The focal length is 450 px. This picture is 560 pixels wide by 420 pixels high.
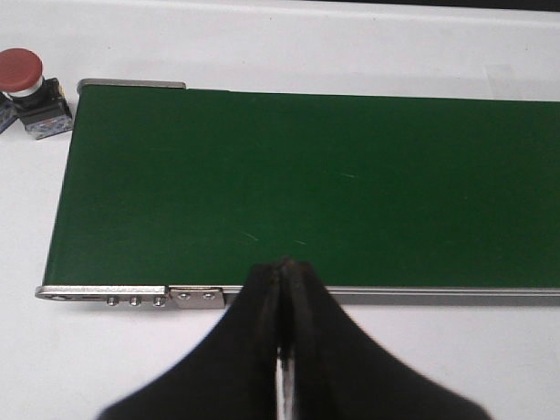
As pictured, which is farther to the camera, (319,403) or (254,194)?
(254,194)

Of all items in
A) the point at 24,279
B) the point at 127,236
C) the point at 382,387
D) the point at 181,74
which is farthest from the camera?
the point at 181,74

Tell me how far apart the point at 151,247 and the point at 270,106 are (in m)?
0.136

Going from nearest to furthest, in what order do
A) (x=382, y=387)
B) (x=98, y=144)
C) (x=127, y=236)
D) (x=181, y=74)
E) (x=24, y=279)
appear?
(x=382, y=387) → (x=127, y=236) → (x=98, y=144) → (x=24, y=279) → (x=181, y=74)

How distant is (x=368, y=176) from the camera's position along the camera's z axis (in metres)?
0.321

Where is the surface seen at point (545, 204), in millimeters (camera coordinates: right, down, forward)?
(190, -4, 324)

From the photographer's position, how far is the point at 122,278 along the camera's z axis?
0.926 feet

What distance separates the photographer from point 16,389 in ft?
1.041

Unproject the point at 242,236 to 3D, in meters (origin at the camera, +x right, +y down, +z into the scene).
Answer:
(-0.025, 0.017, 0.299)

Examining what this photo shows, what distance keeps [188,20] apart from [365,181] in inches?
10.25

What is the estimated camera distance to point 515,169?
33.2 centimetres

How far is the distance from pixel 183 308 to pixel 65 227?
103 mm

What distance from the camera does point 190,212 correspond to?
0.992 ft

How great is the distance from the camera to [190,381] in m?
0.066

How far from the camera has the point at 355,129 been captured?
1.098 ft

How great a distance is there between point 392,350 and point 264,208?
150 millimetres

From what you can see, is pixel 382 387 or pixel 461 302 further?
pixel 461 302

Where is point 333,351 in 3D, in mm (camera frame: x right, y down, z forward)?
(9, 23, 74)

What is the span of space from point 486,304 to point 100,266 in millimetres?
294

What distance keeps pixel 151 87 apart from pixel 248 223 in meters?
0.130

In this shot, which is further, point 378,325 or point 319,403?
point 378,325

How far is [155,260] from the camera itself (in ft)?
0.946

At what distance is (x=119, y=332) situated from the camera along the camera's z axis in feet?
1.104
